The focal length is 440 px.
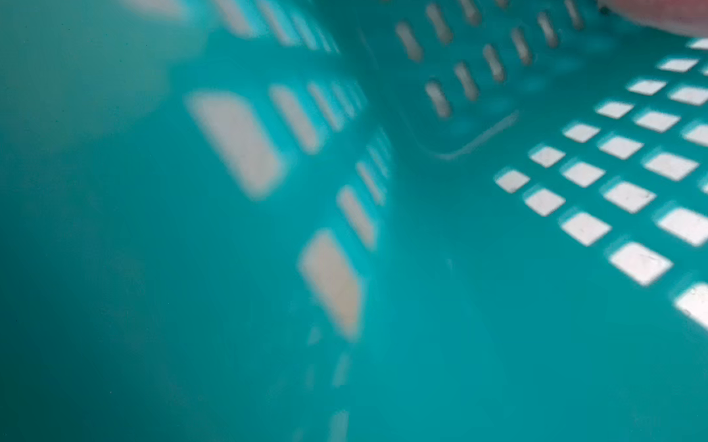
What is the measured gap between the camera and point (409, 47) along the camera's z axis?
11.0 centimetres

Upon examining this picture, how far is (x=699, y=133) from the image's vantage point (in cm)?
8.2

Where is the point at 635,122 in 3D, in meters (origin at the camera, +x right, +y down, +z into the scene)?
(0.067, -0.022, 0.095)

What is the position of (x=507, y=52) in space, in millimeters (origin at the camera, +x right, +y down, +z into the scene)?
(42, -43, 113)

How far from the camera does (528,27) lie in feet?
0.368

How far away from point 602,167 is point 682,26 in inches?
1.42

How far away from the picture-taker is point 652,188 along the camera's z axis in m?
0.078

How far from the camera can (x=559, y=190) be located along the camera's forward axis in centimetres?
9.1

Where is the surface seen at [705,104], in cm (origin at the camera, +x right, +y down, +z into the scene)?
(8.0, -2.5, 8.7)

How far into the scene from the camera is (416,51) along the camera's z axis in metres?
0.110

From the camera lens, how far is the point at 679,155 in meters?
0.080

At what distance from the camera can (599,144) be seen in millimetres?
95

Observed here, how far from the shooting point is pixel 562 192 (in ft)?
0.294
